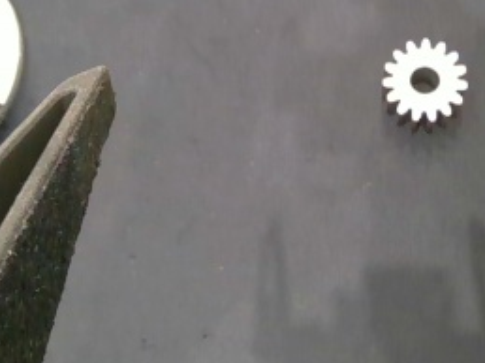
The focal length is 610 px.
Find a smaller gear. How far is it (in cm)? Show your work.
Position in the image: (423, 81)
Edge pixels: (390, 106), (457, 61)
Apparent span = √((457 - 390)² + (106 - 61)²) = 81 px
Physical span ≈ 4.1 cm
Distance from the camera = focal length × physical span / apparent span = 610 × 4.1 / 81 = 30.9 cm
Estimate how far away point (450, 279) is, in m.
0.308
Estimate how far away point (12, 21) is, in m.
0.364
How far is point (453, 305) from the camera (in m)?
0.305
